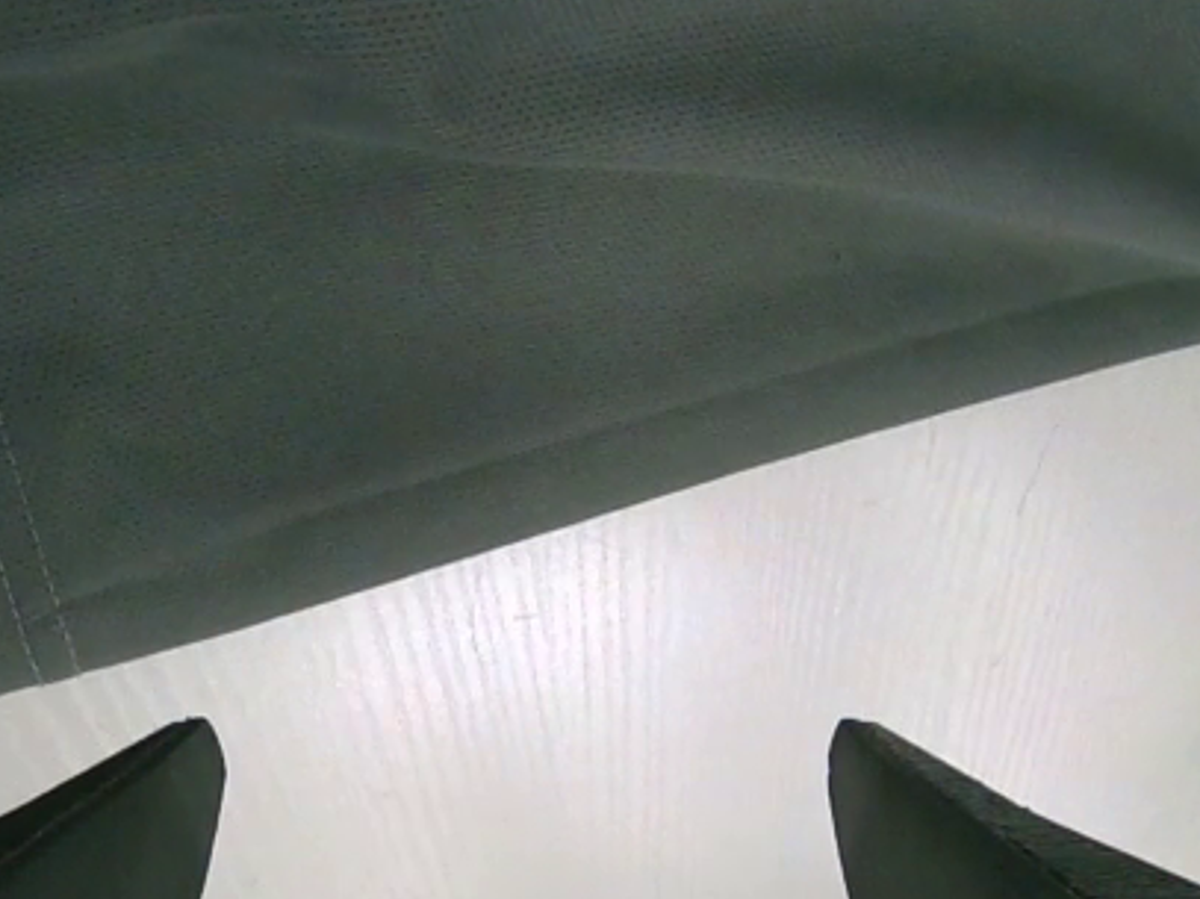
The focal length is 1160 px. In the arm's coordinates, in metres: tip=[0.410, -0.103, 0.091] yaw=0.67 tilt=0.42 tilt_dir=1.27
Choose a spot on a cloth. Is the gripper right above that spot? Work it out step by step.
Cloth: pixel (181, 260)
Spot straight below the gripper: (379, 472)
Offset right in the picture ≈ -0.027 m
Offset up in the picture ≈ 0.042 m
Picture right, in the arm's axes = (cos(yaw), sin(yaw)) = (cos(0.67), sin(0.67)) = (0.784, 0.621)
Picture up, in the arm's axes = (-sin(yaw), cos(yaw)) = (-0.621, 0.784)
Move = offset right × picture right + offset up × picture up = -0.027 × (0.784, 0.621) + 0.042 × (-0.621, 0.784) = (-0.047, 0.016) m
Target = tip + move = (0.410, -0.103) + (-0.047, 0.016) = (0.363, -0.087) m
Length of the move = √((-0.047)² + 0.016²) = 0.050 m
Lined up (within 0.02 m)? 0.050 ≥ 0.02, so no
